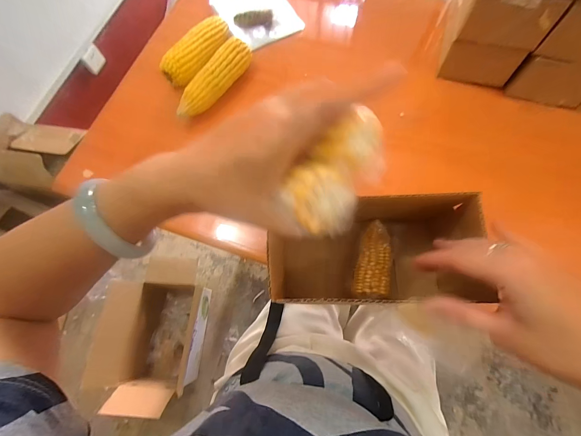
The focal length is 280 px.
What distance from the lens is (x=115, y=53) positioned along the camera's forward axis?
127.5 cm

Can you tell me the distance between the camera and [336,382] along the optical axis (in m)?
0.374

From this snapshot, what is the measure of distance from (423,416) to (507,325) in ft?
1.088

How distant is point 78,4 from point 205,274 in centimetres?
135.0

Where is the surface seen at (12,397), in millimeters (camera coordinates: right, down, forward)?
(-159, 103, 158)

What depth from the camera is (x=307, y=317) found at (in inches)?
20.00

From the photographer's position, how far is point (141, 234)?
23.1 centimetres

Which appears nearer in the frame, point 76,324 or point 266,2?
point 266,2

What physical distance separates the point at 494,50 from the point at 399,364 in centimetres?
52.9

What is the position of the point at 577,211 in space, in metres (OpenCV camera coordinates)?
(0.561, -0.013, 0.539)

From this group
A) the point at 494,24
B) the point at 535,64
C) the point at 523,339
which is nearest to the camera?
the point at 523,339

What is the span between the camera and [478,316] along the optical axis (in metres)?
0.203

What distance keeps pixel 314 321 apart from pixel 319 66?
475mm

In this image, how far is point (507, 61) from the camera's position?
433mm

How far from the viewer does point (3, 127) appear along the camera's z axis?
0.888 m

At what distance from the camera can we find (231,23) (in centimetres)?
53.8

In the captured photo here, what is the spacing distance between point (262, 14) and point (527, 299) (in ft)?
1.984

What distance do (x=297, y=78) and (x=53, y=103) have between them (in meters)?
1.120

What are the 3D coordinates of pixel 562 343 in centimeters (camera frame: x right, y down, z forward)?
(17.1, 7.9, 17.4)

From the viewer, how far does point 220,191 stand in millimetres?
192

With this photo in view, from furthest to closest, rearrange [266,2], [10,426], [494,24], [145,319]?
[145,319] → [266,2] → [494,24] → [10,426]

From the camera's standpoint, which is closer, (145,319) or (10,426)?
(10,426)

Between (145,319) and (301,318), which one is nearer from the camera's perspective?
(301,318)
